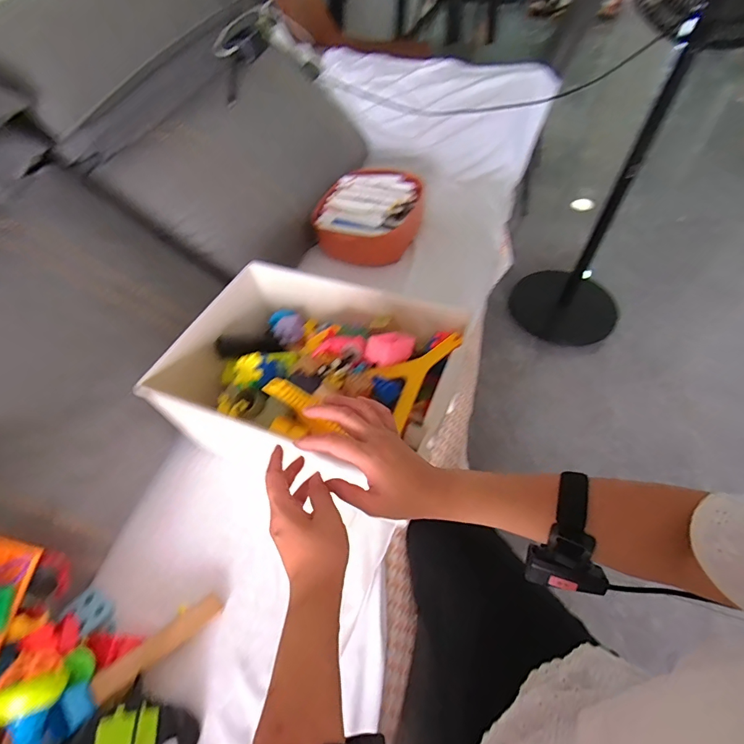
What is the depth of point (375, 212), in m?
0.940
